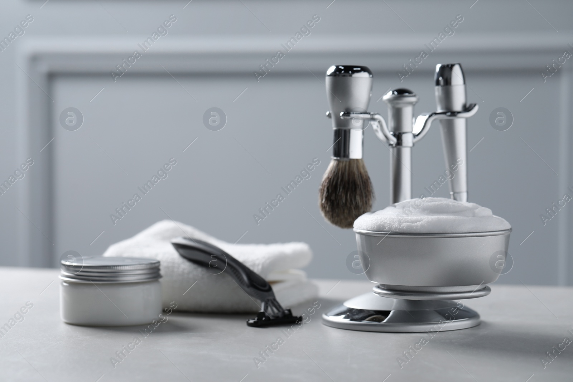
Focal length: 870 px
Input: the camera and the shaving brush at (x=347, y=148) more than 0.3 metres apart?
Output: Yes
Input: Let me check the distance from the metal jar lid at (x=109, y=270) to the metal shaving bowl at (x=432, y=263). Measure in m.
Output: About 0.21 metres
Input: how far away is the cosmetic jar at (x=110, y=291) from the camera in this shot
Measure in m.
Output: About 0.57 metres
